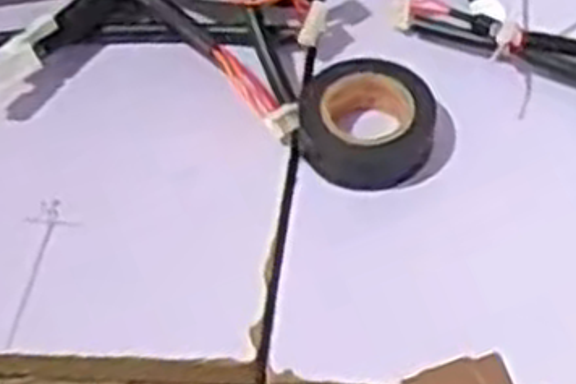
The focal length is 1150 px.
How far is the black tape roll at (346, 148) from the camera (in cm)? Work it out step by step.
Edges: (298, 120), (436, 120)
Real size ≈ 5.6 cm
Apparent size = 436 - 298 = 138 px
Distance = focal length · real size / apparent size = 1150 · 5.6 / 138 = 46.7 cm
